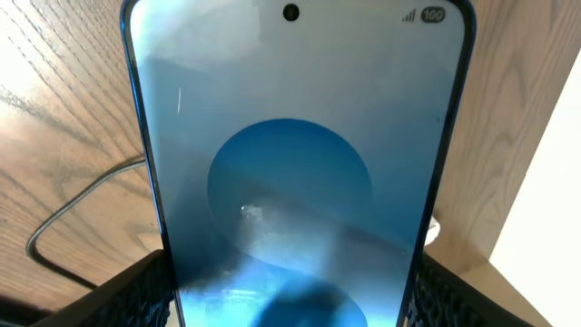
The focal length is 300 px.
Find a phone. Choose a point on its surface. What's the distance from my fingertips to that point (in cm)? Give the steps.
Where the fingertips would meet: pixel (289, 268), depth ≈ 9.5 cm
Phone: pixel (297, 92), depth ≈ 6.6 cm
Forward = object depth - fingertip depth = 6.6 - 9.5 = -2.9 cm
Right of the fingertips ≈ 0.2 cm
Down from the fingertips ≈ -5.0 cm
Total distance = sqrt(forward^2 + right^2 + down^2) = sqrt((-2.9)^2 + 0.2^2 + (-5.0)^2) = 5.8 cm
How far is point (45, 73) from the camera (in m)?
0.196
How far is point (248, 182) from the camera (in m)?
0.076
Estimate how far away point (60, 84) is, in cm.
20.3
